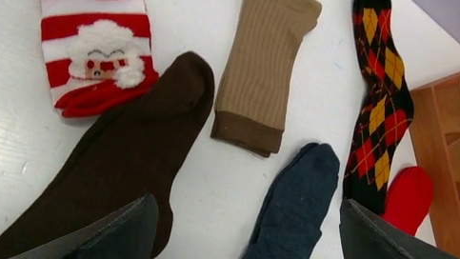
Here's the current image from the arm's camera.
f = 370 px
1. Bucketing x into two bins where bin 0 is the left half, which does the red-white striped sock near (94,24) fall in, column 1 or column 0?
column 0
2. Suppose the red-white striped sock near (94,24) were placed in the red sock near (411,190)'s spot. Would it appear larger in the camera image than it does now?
no
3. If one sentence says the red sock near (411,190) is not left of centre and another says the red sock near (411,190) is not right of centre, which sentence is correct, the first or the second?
the first
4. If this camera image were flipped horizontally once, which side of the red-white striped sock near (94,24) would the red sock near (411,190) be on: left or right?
left
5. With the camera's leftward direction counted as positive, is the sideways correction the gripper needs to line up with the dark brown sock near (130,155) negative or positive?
positive
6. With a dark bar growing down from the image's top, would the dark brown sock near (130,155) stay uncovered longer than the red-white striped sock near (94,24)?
yes
